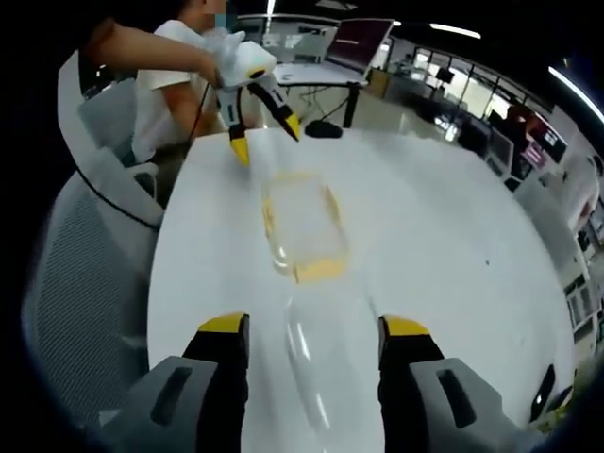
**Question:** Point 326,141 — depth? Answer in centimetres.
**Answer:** 46.8 cm

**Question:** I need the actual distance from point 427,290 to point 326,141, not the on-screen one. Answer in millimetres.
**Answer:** 404 mm

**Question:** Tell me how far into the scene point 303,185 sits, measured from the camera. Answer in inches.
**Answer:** 13.7 in

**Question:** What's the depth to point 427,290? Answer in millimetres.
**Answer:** 243 mm

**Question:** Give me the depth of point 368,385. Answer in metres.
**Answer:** 0.165 m

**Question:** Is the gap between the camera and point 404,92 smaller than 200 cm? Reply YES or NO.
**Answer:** NO

